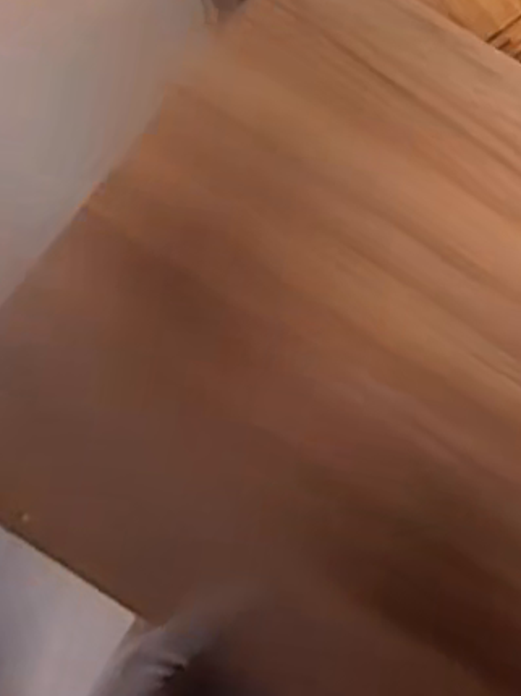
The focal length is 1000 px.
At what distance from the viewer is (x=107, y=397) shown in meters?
0.508

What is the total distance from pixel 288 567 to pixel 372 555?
1.63 inches

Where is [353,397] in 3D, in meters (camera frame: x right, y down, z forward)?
(0.048, 0.024, 0.521)

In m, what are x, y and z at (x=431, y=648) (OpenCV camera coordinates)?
(0.084, 0.143, 0.508)

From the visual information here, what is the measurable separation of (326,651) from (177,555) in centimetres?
8.4

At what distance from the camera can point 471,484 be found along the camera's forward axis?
51.8 cm

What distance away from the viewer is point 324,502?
51.8cm

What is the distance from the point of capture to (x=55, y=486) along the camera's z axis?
50.5 cm

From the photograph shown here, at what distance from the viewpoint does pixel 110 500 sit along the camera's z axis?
50.7 cm

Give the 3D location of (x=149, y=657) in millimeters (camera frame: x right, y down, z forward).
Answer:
(-45, 129, 470)

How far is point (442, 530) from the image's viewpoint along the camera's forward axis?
515 mm

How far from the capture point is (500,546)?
514mm

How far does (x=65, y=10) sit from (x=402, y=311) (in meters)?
1.290

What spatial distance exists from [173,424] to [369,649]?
14.2 cm

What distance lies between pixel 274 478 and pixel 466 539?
0.101 metres

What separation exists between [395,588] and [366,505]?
0.041m

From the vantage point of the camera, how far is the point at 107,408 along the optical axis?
0.508 meters

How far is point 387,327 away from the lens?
52.1 cm
